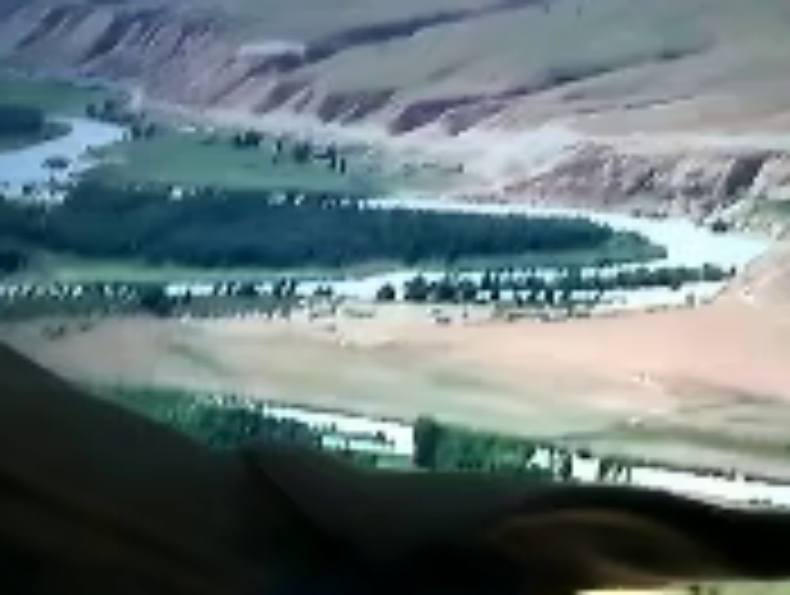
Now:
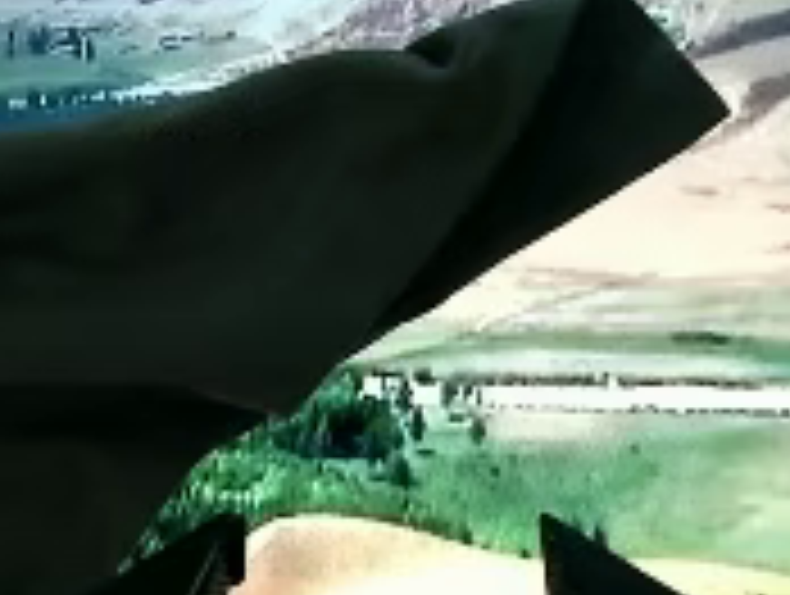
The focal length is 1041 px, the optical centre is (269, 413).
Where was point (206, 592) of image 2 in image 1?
on the gripper
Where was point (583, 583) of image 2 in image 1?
on the gripper
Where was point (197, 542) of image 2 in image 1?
on the gripper
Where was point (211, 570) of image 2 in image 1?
on the gripper
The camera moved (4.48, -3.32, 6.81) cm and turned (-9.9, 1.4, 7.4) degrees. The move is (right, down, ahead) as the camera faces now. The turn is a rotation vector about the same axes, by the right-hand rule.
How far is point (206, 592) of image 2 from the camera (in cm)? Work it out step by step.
In image 1: it moves with the camera, so can't triangulate
Depth by eye ≈ 14.4 cm
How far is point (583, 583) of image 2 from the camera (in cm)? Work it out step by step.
In image 1: it moves with the camera, so can't triangulate
Depth by eye ≈ 13.9 cm
